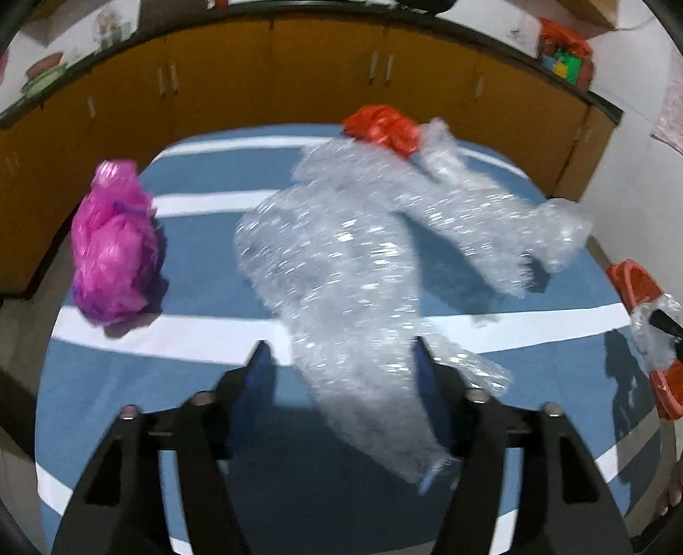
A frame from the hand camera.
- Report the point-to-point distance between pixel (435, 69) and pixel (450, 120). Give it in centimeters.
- roughly 23.3 cm
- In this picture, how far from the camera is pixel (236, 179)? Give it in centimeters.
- roughly 24.1 cm
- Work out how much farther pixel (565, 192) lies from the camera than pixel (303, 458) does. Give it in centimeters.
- roughly 108.9 cm
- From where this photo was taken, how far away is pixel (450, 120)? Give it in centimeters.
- roughly 90.1 cm
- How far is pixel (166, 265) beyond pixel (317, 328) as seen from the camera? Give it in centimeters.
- roughly 2.9 cm
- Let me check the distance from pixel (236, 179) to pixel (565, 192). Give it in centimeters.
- roughly 181.9 cm
